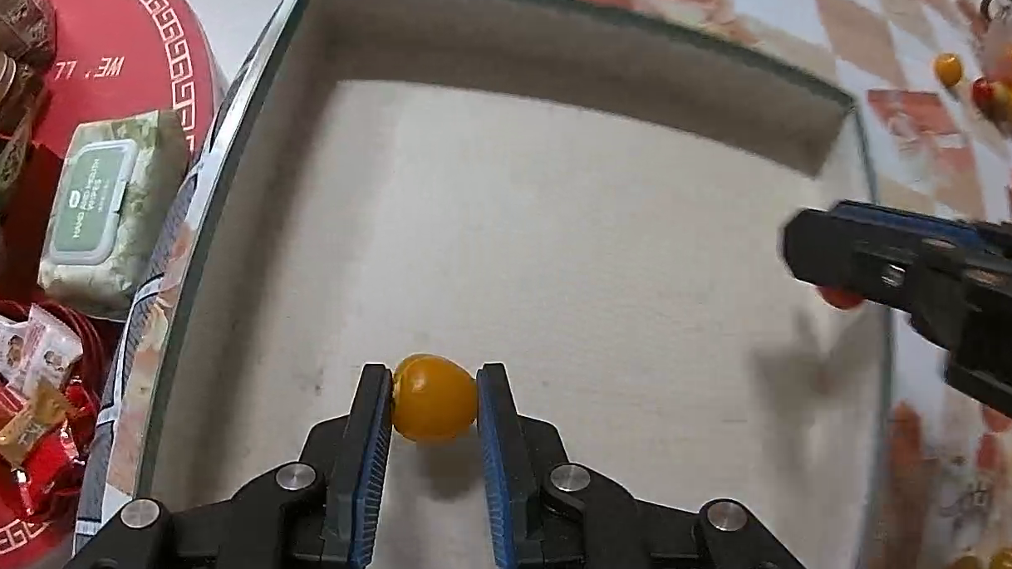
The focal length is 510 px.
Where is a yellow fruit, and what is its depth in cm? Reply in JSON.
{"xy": [434, 399], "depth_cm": 11.5}
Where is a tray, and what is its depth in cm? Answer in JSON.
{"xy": [513, 30], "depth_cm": 16.6}
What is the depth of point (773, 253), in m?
0.16
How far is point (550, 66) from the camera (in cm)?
17.7
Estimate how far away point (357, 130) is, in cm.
17.1
